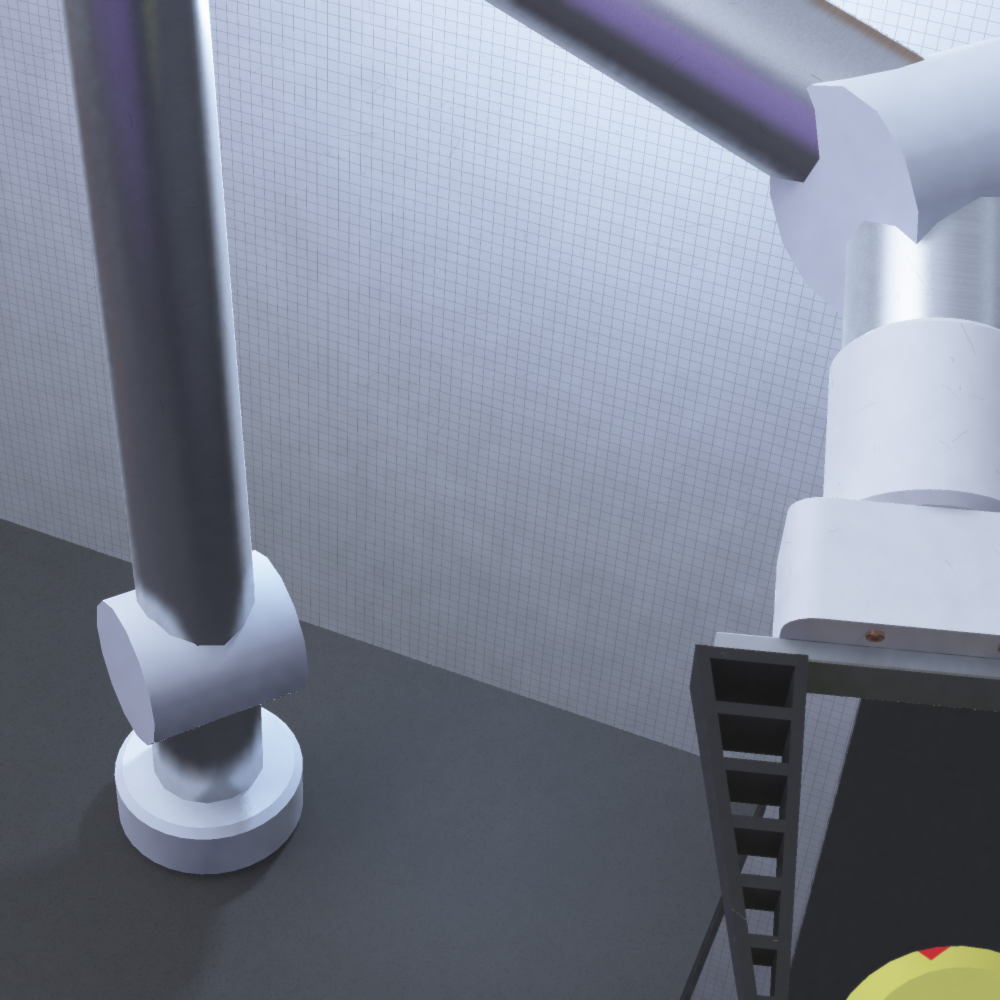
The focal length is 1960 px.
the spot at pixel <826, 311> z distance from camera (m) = 1.25
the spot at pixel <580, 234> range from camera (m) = 1.29
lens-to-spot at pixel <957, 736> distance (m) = 2.09
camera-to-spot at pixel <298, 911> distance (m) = 0.96
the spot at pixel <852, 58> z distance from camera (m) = 0.58
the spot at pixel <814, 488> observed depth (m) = 1.34
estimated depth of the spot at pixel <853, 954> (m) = 1.87
